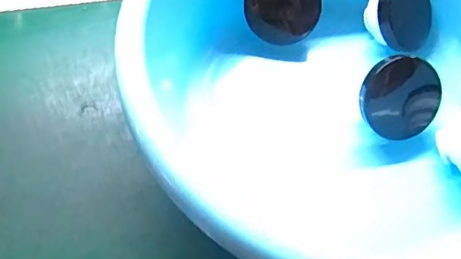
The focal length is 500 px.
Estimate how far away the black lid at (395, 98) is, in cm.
48.5
